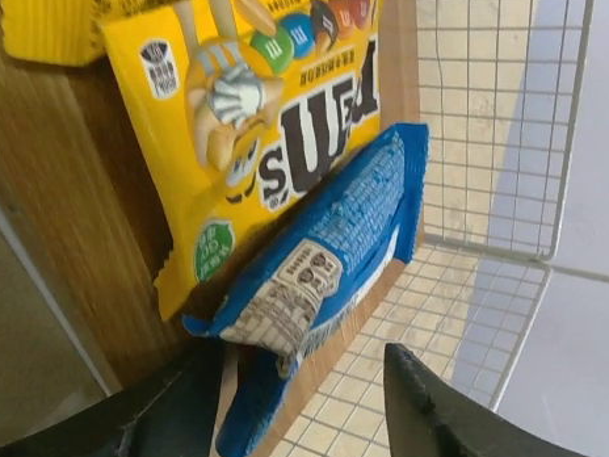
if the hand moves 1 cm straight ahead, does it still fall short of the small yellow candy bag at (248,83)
Yes
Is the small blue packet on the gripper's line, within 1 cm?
No
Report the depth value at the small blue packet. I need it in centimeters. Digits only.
13
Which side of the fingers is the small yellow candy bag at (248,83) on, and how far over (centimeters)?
left by 1
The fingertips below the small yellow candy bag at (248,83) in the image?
Yes
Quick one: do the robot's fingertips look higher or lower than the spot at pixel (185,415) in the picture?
Higher
